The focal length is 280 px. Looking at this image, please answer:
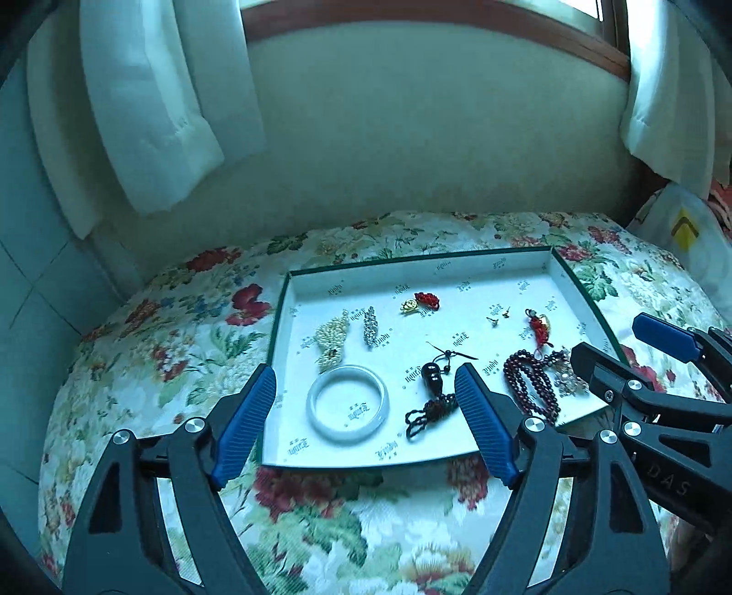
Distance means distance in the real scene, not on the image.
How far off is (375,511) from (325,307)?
0.703 feet

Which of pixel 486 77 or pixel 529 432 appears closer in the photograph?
pixel 529 432

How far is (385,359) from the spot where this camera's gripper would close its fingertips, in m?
0.13

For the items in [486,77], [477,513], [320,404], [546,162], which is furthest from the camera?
[546,162]

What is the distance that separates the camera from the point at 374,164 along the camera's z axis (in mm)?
451

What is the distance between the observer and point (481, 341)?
25.9cm

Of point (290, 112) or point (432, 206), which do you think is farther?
point (432, 206)

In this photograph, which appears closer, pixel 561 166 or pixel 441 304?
pixel 441 304

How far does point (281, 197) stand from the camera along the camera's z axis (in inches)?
18.23

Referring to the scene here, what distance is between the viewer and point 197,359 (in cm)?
27.7

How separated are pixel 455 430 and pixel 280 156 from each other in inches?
18.12

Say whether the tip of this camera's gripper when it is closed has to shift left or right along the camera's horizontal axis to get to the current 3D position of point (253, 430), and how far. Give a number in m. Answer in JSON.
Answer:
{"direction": "left", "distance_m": 0.041}

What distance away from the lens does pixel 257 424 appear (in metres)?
0.09

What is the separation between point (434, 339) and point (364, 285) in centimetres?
10.4

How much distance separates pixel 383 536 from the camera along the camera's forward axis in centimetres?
14.8

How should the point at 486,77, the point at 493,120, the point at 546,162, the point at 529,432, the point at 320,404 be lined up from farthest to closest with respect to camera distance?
the point at 546,162, the point at 493,120, the point at 486,77, the point at 320,404, the point at 529,432

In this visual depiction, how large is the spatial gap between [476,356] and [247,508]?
244 mm

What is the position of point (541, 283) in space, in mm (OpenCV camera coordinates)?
(218, -15, 301)

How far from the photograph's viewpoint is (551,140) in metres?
0.42

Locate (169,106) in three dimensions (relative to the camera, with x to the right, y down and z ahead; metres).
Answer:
(-0.220, -0.212, 0.204)

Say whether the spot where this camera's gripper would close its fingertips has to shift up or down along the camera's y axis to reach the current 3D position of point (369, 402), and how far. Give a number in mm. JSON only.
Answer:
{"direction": "down", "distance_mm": 56}

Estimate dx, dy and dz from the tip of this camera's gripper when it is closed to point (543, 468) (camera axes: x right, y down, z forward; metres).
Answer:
(0.048, 0.011, -0.077)

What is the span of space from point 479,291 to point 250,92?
40.4 cm

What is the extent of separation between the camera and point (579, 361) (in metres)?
0.11

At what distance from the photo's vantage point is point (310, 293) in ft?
1.07

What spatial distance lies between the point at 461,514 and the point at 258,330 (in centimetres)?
27.1

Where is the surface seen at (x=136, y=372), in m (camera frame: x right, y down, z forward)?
(-0.298, 0.099, 0.267)
